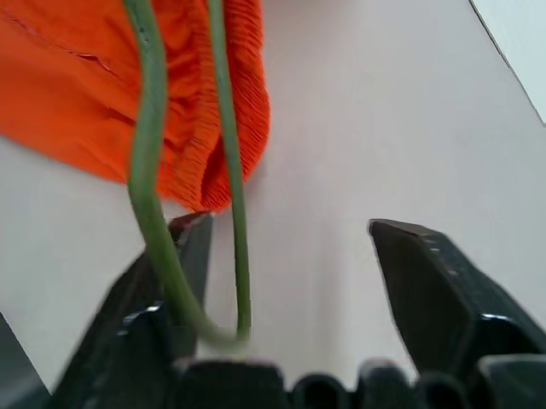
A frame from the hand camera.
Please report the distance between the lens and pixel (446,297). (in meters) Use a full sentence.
From the lens, pixel (446,297) is about 0.064 meters away.
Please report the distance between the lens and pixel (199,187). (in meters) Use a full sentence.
Pixel (199,187) is at a depth of 0.141 meters.
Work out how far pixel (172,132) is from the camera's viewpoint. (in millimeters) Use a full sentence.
Pixel (172,132) has a depth from the camera of 152 millimeters.
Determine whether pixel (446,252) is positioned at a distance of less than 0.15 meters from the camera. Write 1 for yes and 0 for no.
1
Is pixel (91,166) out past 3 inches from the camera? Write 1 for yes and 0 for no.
1
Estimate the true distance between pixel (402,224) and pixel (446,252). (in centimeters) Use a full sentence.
The distance of pixel (402,224) from pixel (446,252) is about 2.2 centimeters.
